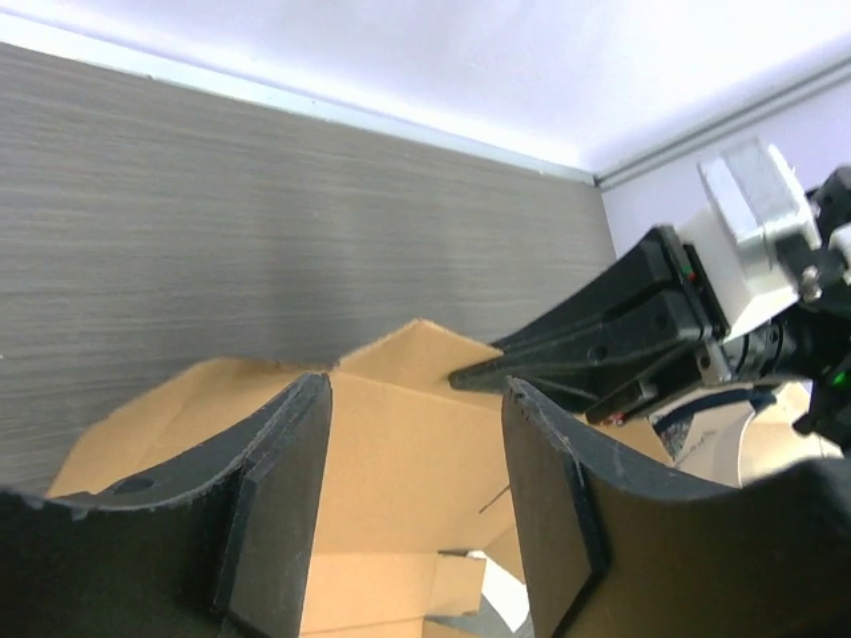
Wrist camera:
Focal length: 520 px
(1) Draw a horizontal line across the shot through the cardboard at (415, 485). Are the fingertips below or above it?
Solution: above
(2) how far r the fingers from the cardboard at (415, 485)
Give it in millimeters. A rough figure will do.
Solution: 251 mm
